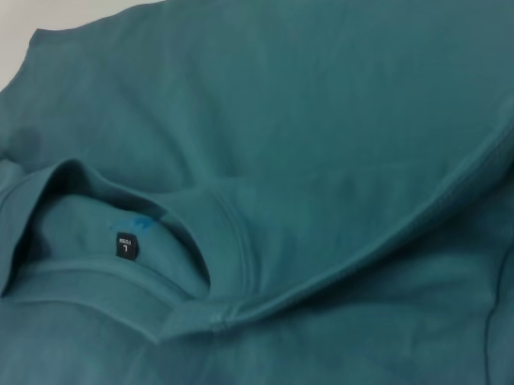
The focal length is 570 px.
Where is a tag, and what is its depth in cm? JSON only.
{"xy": [125, 245], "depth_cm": 34.2}
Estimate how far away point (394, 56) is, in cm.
36.6
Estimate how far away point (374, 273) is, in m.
0.260
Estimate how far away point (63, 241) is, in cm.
37.0
